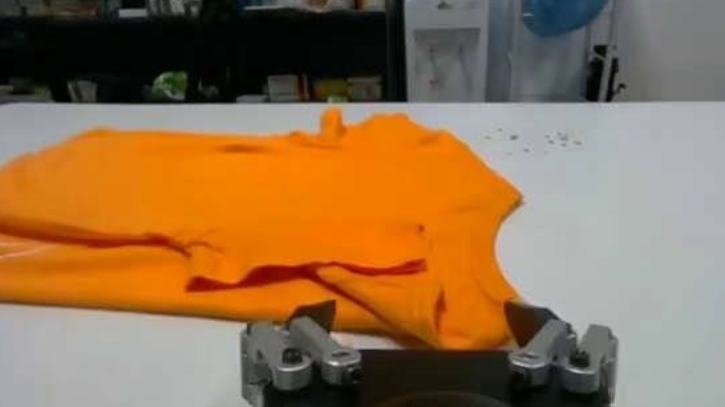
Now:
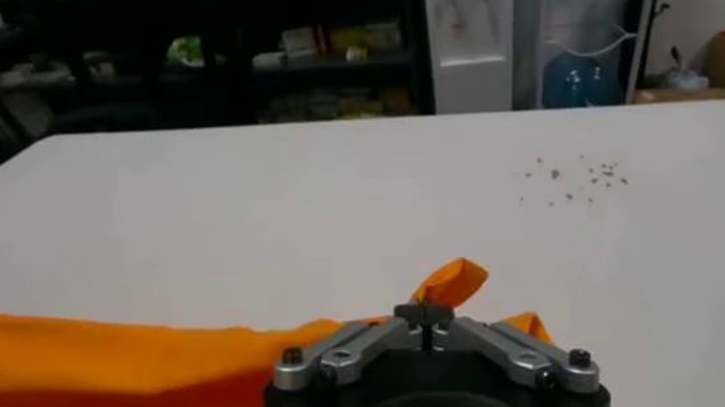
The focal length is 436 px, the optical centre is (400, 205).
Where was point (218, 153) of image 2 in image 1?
[185, 118]
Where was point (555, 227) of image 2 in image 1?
[510, 168]
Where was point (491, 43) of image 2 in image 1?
[465, 96]
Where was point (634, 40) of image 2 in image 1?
hidden
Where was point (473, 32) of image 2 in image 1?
[448, 87]
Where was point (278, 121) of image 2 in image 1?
hidden
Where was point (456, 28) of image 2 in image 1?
[433, 83]
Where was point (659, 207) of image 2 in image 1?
[609, 159]
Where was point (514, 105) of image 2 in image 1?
hidden
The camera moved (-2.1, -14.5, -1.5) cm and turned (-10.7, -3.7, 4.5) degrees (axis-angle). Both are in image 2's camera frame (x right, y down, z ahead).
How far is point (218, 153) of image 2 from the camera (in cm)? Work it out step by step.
Same point in image 1: (185, 118)
Lens distortion: small
Corrected for the turn = (185, 118) rotated by (10.7, 3.7, -4.5) degrees = (199, 50)
Shift in y = 50 - 153 = -103 px
Pixels from centre = 50 - 205 = -155 px
Depth = (focal length × move down - pixels from centre × move ahead) / shift = (436 × (-14.5) - (-155) × (-1.5)) / (-103) = (-6322 - 232.5) / (-103) = -6554.5 / (-103) = 63.6 cm
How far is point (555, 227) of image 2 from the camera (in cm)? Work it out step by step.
Same point in image 1: (510, 168)
Lens distortion: small
Corrected for the turn = (510, 168) rotated by (10.7, 3.7, -4.5) degrees = (538, 72)
Shift in y = 72 - 227 = -155 px
Pixels from centre = 72 - 205 = -133 px
Depth = (focal length × move down - pixels from centre × move ahead) / shift = (436 × (-14.5) - (-133) × (-1.5)) / (-155) = (-6322 - 199.5) / (-155) = -6521.5 / (-155) = 42.1 cm
